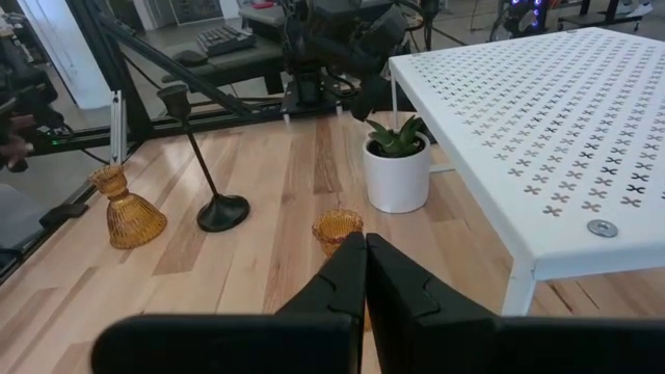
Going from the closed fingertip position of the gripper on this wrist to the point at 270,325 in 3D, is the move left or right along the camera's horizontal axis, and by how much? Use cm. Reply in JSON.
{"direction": "left", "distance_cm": 1.7}

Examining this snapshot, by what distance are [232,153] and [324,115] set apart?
199 millimetres

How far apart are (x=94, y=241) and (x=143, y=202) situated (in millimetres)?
84

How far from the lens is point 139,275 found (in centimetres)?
36.4

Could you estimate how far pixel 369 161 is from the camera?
1.235 feet

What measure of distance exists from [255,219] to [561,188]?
0.337 m

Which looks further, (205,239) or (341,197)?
(341,197)

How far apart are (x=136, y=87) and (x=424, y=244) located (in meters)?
0.630

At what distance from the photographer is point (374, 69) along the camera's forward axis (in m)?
0.482

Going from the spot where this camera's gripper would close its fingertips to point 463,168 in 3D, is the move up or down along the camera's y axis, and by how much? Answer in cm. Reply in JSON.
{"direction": "up", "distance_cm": 3.0}

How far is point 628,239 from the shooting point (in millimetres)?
124

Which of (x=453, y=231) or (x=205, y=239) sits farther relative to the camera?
(x=205, y=239)

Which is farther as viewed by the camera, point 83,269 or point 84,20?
point 84,20

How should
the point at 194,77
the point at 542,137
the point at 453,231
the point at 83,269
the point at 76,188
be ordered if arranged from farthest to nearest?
the point at 194,77, the point at 76,188, the point at 83,269, the point at 453,231, the point at 542,137

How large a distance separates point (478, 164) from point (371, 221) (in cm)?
21.8

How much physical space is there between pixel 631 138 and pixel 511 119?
0.198 ft

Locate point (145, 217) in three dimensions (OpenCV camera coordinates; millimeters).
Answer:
(-231, 35, 417)

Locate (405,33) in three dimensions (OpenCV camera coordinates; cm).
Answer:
(10.6, -22.6, 48.9)

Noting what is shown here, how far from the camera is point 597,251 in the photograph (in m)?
0.122

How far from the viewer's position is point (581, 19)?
3.638m

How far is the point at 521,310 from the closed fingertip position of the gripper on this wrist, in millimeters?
89

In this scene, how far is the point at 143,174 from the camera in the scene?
0.569 metres

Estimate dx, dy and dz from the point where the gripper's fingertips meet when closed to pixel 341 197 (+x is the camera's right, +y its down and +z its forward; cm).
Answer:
(0.1, -0.7, 32.5)

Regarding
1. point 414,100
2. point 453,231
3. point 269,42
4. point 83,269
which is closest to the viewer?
point 414,100

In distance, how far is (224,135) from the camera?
66.1 centimetres

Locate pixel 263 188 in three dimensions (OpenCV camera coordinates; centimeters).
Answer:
(-9.8, -0.1, 48.0)

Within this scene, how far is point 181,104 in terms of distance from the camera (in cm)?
34.9
